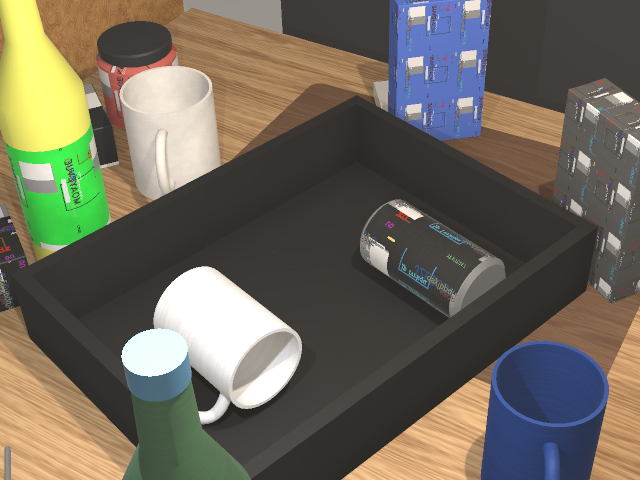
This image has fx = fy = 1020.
Prompt: Compute the depth difference, the spot at (262, 100) minus the can seen at (428, 257). Give it in metres.
Response: 0.317m.

Prompt: Let me know the depth of the mug seen at (227, 337). Give it in metres.
Response: 0.776m.

Prompt: am i right that the spot at (501, 461) is further from camera than the spot at (190, 261)
Answer yes or no.
Response: No.

